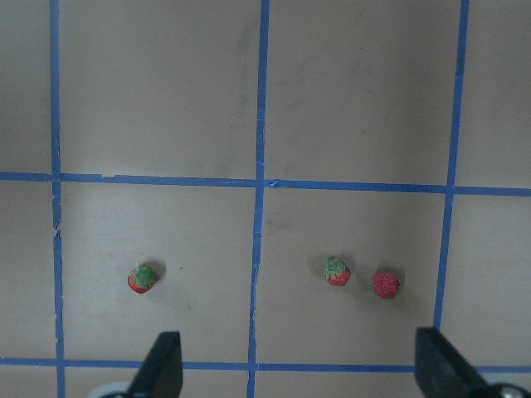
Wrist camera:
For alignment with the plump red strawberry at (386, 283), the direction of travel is right.
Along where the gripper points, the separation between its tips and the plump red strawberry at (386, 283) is 0.300 metres.
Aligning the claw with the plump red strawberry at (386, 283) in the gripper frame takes 0.129 metres right and 0.075 metres down.
